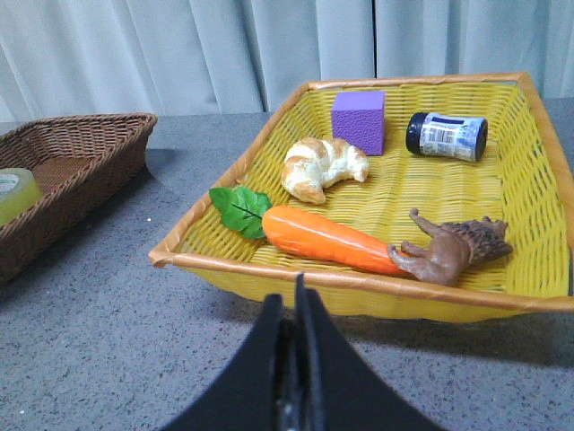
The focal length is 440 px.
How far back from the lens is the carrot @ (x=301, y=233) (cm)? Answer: Roughly 38 cm from the viewpoint.
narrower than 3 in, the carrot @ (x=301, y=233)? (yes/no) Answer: Yes
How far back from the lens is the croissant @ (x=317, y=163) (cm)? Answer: That's 47 cm.
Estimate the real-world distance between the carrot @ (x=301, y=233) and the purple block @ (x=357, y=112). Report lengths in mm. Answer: Best guess: 199 mm.
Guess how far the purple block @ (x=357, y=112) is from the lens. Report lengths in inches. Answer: 20 in from the camera.
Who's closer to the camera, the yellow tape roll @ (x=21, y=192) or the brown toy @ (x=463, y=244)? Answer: Looks like the brown toy.
